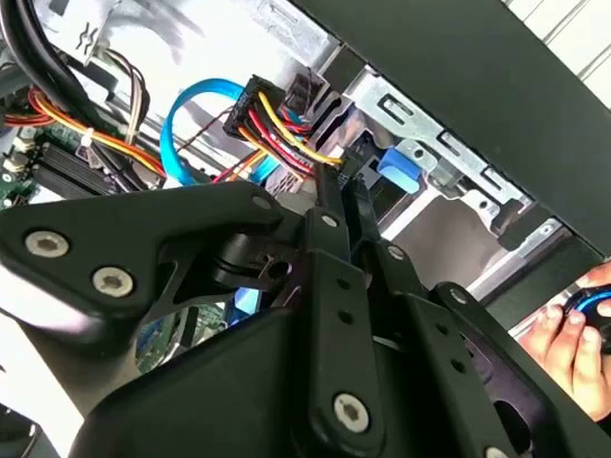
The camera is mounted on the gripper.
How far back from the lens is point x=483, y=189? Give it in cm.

Approximately 16.0 cm.

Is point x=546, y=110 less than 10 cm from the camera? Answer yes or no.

no

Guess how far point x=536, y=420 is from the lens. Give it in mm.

Roughly 93 mm from the viewpoint.

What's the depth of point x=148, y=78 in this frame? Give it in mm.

The camera is 301 mm from point x=148, y=78.

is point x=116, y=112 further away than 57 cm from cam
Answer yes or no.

no

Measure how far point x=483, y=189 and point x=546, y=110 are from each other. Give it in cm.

Looks like 3.3 cm.

